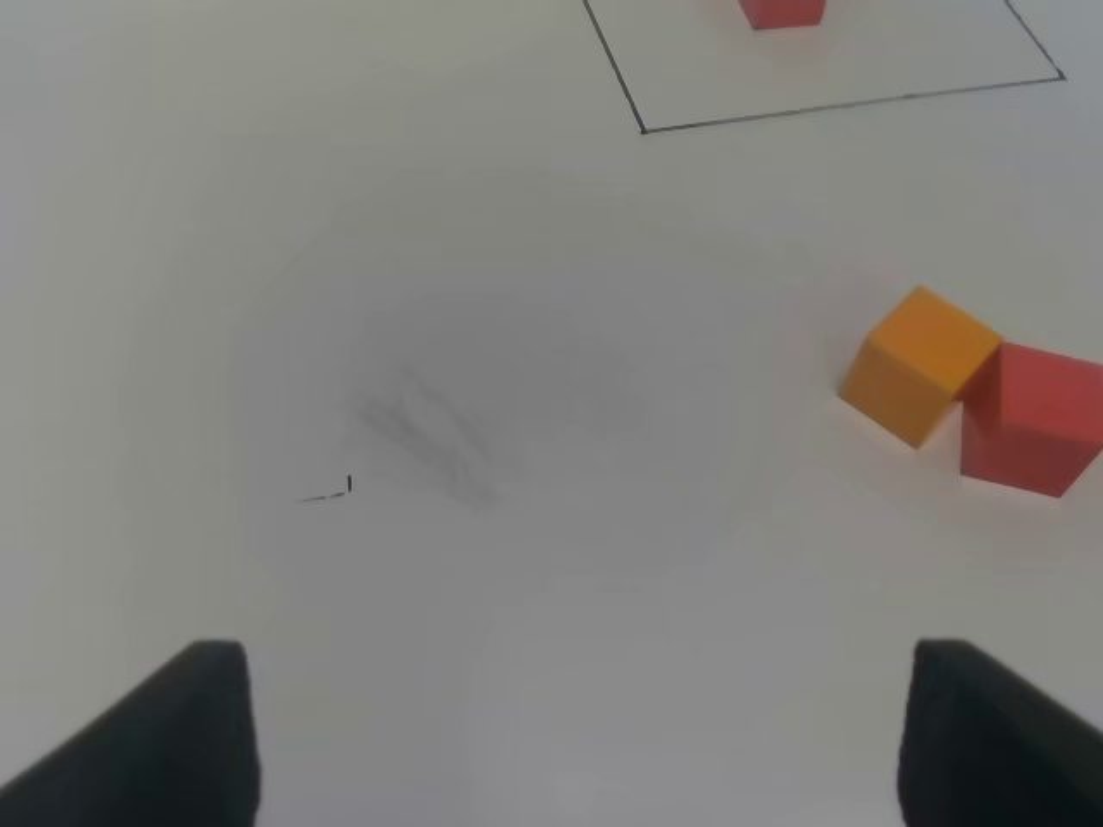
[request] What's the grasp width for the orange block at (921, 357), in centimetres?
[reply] 3.9 centimetres wide.
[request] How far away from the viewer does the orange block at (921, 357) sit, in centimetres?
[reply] The orange block at (921, 357) sits about 38.5 centimetres away.
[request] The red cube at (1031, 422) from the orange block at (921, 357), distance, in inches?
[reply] 1.7 inches or so.
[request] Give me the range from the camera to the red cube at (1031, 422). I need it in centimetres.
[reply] Its depth is about 37.7 centimetres.
